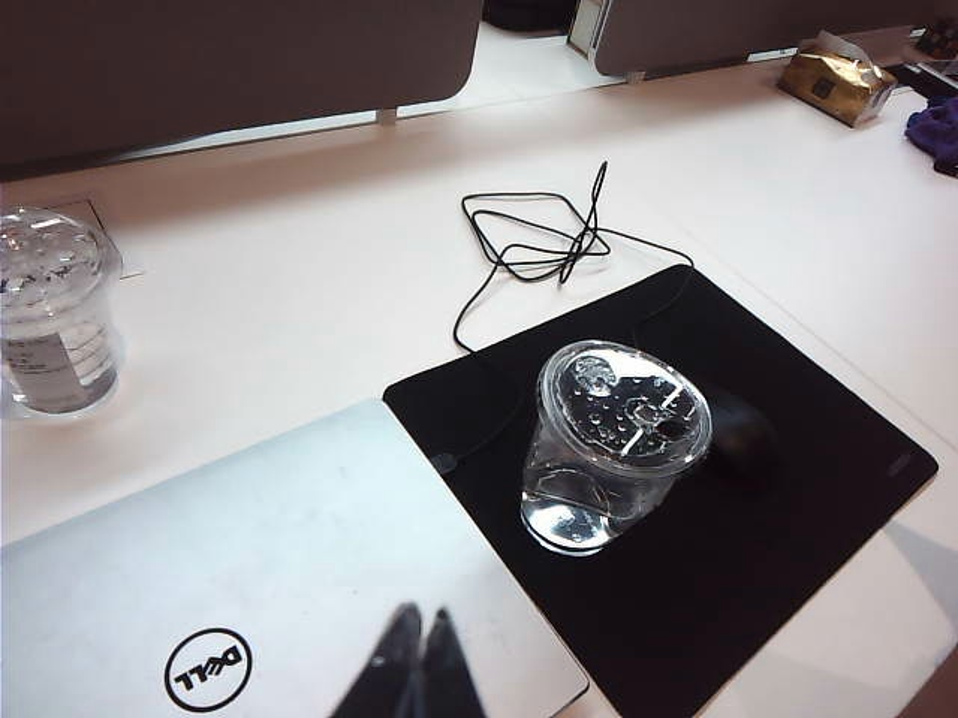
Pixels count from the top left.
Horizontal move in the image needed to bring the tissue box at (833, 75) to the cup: left.
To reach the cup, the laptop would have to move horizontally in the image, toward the right.
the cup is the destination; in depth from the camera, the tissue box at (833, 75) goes closer
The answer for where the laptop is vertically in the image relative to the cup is down.
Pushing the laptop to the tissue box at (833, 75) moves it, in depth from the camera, farther
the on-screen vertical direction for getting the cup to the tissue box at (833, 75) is up
